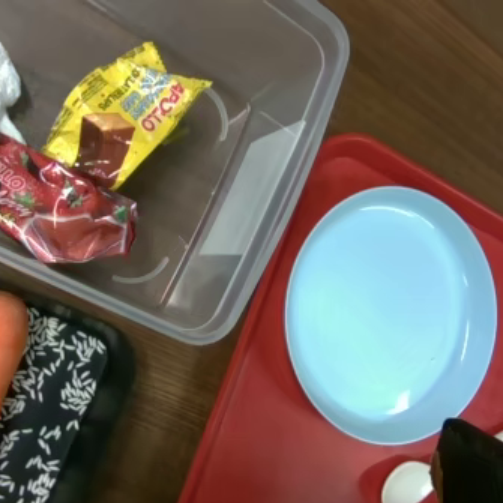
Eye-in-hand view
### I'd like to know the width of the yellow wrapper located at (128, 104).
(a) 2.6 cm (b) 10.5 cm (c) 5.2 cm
(c) 5.2 cm

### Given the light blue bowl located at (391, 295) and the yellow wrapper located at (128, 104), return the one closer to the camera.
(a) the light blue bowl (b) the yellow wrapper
(b) the yellow wrapper

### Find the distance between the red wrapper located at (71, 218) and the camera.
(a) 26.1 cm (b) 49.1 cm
(a) 26.1 cm

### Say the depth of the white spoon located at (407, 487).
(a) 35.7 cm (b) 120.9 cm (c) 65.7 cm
(a) 35.7 cm

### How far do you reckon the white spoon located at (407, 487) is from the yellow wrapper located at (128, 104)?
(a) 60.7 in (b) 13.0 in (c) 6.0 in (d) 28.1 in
(b) 13.0 in

